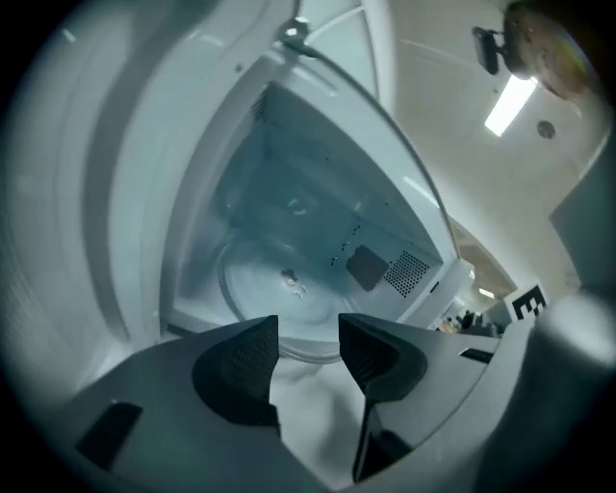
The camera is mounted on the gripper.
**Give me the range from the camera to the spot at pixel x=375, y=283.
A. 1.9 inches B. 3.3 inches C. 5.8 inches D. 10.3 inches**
D. 10.3 inches

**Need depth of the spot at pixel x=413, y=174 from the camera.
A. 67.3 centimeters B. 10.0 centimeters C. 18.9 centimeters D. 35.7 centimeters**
B. 10.0 centimeters

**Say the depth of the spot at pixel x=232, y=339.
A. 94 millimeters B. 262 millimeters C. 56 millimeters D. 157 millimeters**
C. 56 millimeters

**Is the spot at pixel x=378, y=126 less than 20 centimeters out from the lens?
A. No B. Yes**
B. Yes

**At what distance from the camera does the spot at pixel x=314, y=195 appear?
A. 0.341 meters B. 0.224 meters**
A. 0.341 meters

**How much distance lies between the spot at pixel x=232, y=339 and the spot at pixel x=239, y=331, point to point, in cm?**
0.7 centimeters

